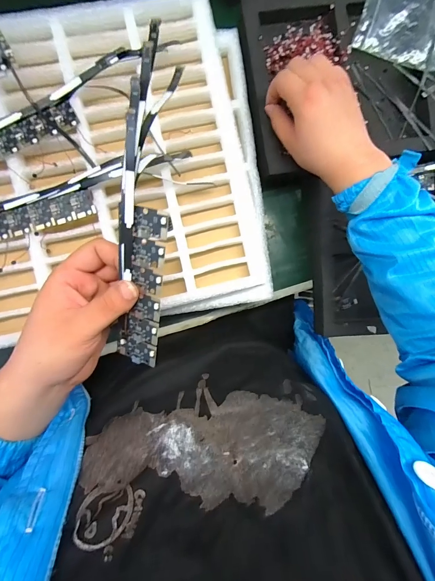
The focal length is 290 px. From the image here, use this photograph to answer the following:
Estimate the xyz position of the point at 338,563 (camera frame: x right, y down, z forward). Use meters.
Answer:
(0.065, 0.146, 0.155)

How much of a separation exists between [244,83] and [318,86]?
4.14 inches

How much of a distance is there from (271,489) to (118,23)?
1.543 feet

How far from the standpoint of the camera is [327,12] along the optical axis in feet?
1.230

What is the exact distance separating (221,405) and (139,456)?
0.268 feet

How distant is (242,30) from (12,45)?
265 mm

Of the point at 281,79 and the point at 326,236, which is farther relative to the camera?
the point at 326,236

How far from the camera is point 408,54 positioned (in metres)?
0.382

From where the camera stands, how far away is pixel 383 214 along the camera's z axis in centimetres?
29.5

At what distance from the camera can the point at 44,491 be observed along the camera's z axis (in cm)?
18.4

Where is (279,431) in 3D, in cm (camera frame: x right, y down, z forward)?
(5.0, 11.4, 23.3)

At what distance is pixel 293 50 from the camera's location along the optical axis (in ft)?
1.222

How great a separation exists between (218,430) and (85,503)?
0.105 m

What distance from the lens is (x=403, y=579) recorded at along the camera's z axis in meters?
0.149

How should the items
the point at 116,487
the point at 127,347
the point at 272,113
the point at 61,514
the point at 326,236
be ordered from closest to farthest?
the point at 61,514 → the point at 116,487 → the point at 127,347 → the point at 272,113 → the point at 326,236

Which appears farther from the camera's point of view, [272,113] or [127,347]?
[272,113]

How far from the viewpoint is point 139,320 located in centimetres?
24.1

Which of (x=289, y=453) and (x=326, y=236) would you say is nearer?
(x=289, y=453)

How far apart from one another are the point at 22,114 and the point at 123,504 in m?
0.376

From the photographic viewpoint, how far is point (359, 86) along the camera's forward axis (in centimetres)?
40.1

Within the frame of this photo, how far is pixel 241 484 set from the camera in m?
0.193

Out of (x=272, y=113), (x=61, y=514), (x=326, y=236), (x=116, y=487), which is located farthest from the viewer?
(x=326, y=236)

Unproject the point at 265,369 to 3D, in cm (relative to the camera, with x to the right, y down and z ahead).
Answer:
(5.4, 8.9, 32.3)
